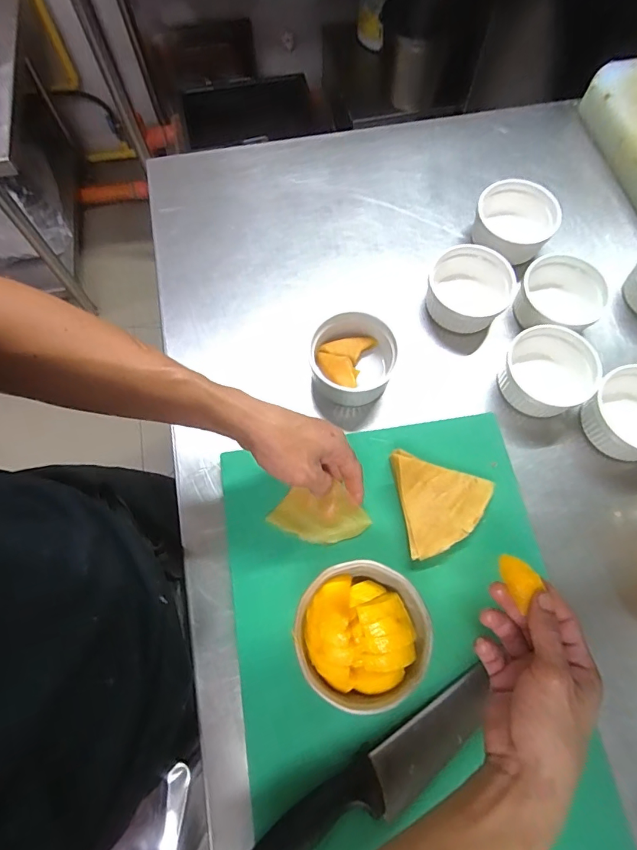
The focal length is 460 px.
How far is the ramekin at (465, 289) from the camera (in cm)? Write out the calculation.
Edge pixels: (426, 290), (515, 290)
Physical size: about 10.9 cm
Size in the image = 515 - 426 = 89 px
Depth = focal length * physical size / size in the image = 460 * 10.9 / 89 = 56.3 cm
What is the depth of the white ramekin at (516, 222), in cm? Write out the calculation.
Edge pixels: (480, 195), (553, 236)
Physical size: about 10.8 cm
Size in the image = sqrt((553 - 480)^2 + (236 - 195)^2) = 84 px
Depth = focal length * physical size / size in the image = 460 * 10.8 / 84 = 59.1 cm
